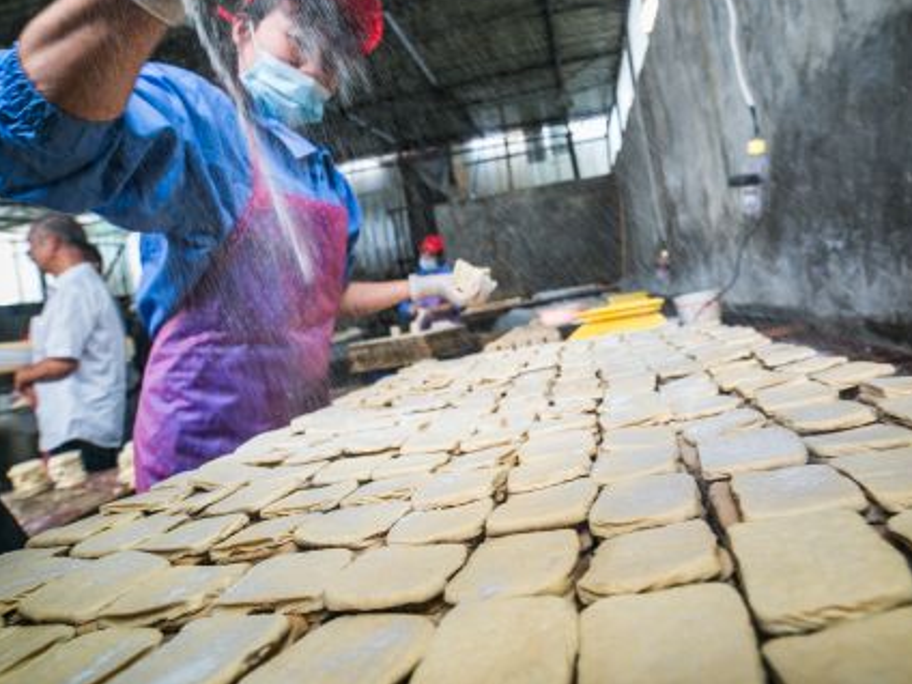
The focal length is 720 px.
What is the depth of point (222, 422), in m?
1.014
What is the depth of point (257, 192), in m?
1.017
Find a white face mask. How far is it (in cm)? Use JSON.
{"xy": [285, 91], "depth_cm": 109.0}
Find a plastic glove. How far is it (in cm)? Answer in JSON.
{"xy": [454, 285], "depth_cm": 149.9}
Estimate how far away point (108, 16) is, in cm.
67.7
